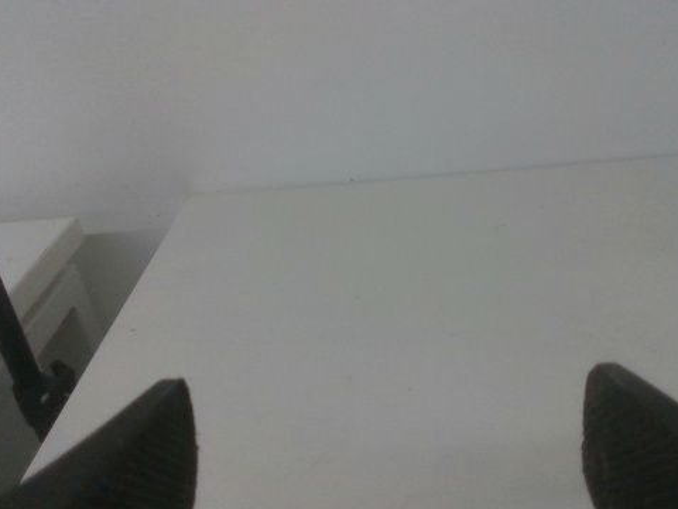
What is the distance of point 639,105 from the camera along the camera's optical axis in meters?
0.568

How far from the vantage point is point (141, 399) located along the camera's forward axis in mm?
107

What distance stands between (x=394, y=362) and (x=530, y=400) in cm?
8.2

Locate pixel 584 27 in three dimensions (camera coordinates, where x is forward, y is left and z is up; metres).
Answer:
(0.541, -0.211, 0.195)

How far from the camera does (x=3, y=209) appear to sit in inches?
26.31

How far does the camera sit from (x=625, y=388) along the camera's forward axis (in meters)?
0.100

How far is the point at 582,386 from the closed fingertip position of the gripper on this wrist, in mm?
251

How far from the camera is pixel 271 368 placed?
15.25 inches

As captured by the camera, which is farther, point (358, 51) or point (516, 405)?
point (358, 51)

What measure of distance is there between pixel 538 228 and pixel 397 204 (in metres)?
0.132

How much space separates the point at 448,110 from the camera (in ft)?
1.916

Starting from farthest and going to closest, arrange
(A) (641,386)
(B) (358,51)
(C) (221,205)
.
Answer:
(C) (221,205) > (B) (358,51) > (A) (641,386)

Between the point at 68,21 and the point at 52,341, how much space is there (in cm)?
28.7

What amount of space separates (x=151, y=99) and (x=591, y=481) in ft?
1.851

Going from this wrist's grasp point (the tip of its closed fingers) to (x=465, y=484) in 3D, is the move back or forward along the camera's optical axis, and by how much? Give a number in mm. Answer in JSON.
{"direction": "forward", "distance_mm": 172}

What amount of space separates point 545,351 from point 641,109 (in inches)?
12.57

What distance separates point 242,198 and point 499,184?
250mm

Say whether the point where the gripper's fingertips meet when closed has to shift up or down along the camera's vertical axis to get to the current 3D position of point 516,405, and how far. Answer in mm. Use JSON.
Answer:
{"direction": "down", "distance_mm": 50}

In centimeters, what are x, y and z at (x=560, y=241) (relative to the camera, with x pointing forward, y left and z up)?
(47.5, -16.7, 1.0)

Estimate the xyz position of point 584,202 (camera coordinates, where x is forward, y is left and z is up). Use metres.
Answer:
(0.527, -0.206, 0.043)

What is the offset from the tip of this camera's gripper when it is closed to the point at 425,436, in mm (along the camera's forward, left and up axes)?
(202, -32, -62)

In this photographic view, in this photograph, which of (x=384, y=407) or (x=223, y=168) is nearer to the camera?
(x=384, y=407)

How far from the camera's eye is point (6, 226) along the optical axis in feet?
2.075

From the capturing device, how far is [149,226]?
26.23 inches

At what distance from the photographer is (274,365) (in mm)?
390

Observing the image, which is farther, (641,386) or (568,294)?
(568,294)

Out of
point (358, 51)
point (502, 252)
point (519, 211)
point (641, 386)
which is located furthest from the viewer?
point (358, 51)
